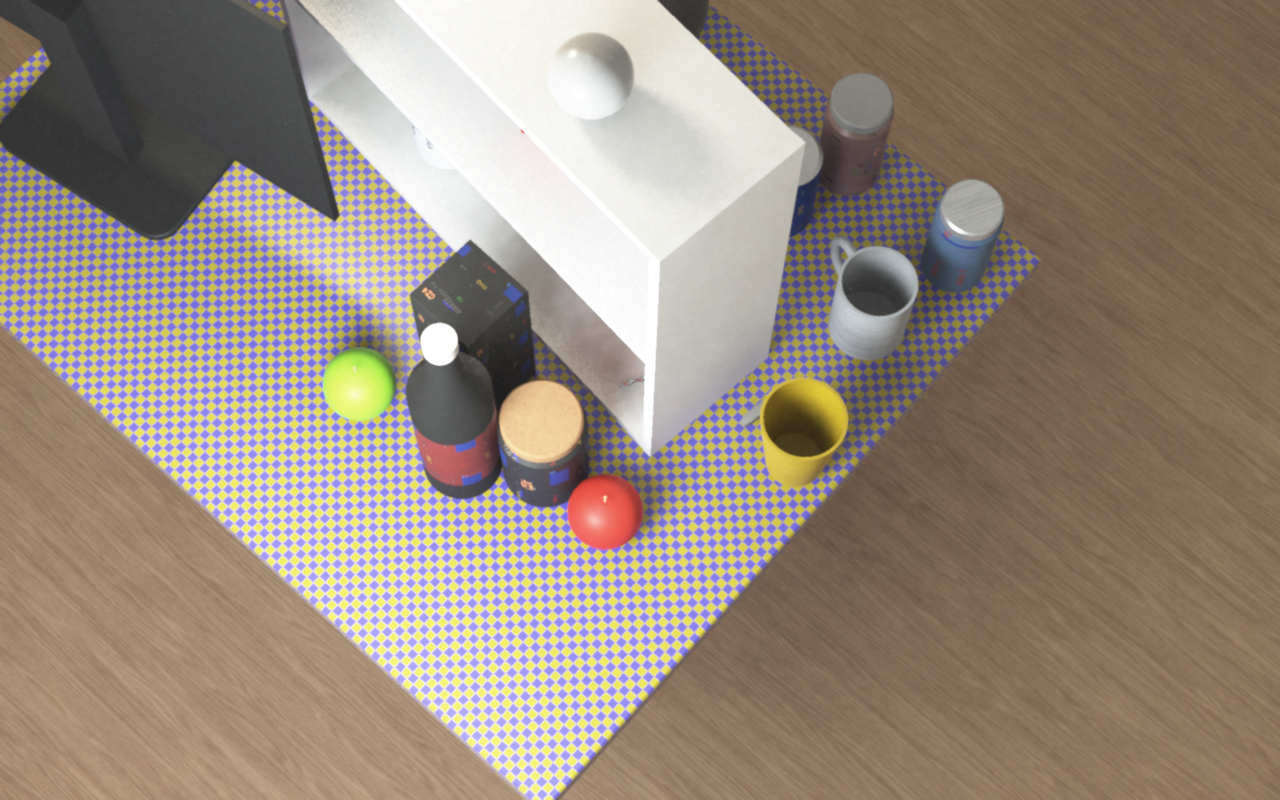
Is the mug seen at <873, 294> in excess of 4 feet from the lens?
Answer:
Yes.
In this photo, does the jar seen at <962, 235> lie less than 3.3 feet from the point the shot was taken from?
Answer:
No.
how far away is the bottle seen at <454, 417> from the camera in this shot
I need it in feet.
Answer:
6.1 feet.
What's the depth to the box seen at <481, 315>? I need it in feet.
Answer:
6.2 feet.
